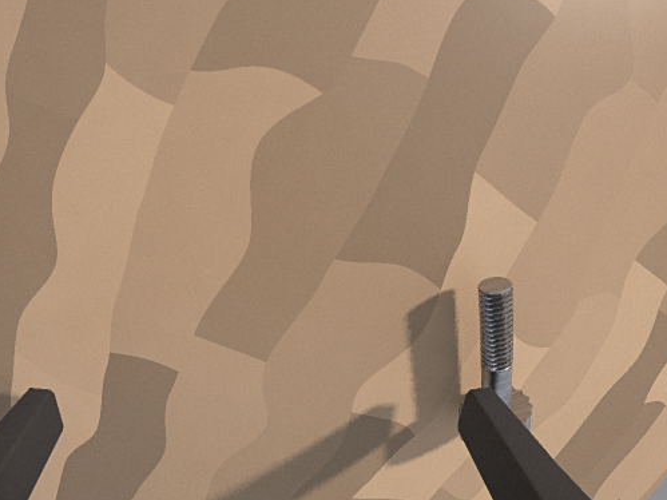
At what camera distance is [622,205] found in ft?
0.344

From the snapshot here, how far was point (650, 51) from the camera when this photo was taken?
9.3 centimetres

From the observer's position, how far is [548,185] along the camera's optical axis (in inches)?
3.92

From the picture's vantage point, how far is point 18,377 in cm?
9.4

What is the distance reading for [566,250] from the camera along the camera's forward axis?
0.347ft

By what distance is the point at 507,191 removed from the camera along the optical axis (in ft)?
0.323

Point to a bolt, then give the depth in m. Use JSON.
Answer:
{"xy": [499, 345], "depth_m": 0.095}

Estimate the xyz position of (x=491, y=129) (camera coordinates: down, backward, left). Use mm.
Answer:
(-26, -93, -35)

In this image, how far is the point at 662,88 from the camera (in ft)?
0.318

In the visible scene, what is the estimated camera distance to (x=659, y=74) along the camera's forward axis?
96 millimetres

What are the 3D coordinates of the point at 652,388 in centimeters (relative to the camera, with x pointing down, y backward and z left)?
(4.6, -13.0, -11.6)
